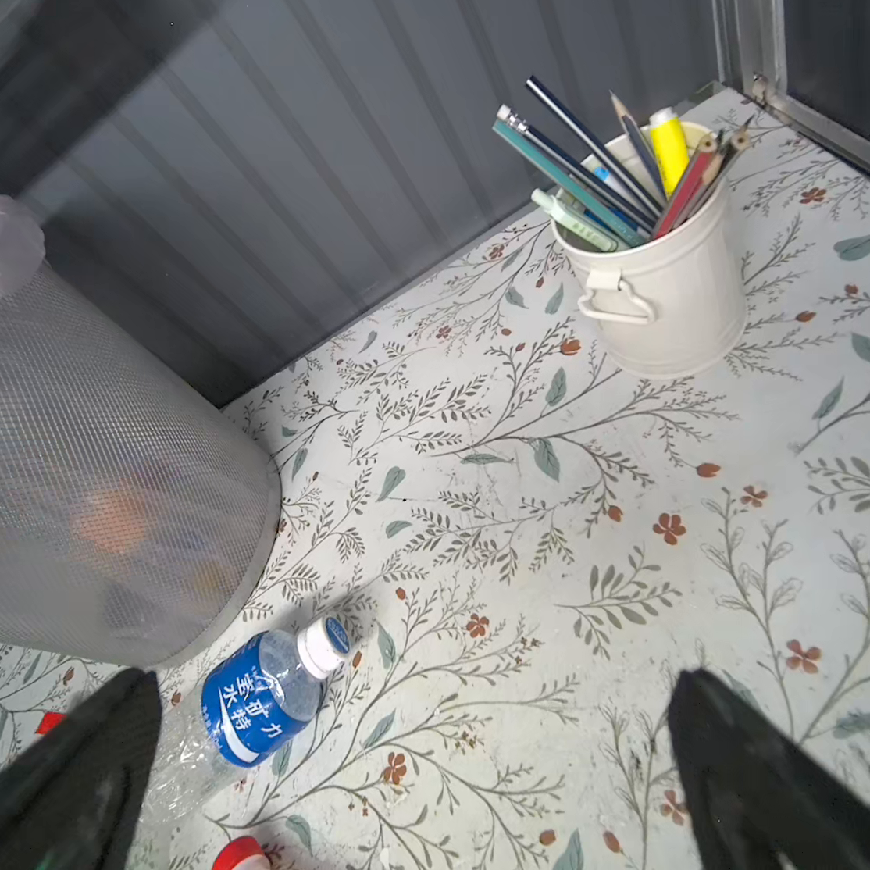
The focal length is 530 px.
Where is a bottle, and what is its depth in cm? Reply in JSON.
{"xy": [258, 693], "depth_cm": 32.2}
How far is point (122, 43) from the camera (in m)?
0.400
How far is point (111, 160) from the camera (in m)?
0.455
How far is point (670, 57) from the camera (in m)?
0.479
